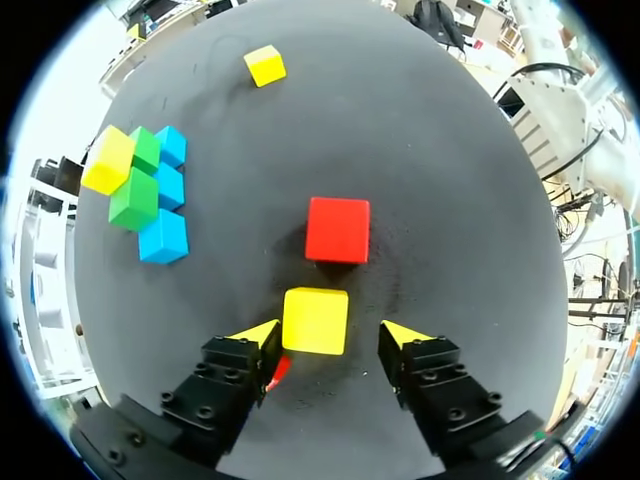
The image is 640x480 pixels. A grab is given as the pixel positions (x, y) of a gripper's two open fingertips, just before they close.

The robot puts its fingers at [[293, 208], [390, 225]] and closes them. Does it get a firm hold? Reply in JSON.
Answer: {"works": true}

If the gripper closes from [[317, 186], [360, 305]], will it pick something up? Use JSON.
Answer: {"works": false, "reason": "blocked"}

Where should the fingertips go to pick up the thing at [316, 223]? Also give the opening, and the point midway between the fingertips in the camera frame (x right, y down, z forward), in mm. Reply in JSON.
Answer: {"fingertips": [[294, 236], [382, 239]], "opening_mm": 52, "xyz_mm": [5, -4, 122]}

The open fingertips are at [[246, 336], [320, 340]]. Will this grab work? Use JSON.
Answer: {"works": false, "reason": "finger_hits_object"}

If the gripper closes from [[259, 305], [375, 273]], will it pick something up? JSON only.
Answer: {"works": false, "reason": "blocked"}

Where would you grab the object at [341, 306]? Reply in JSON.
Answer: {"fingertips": [[274, 308], [363, 318]]}

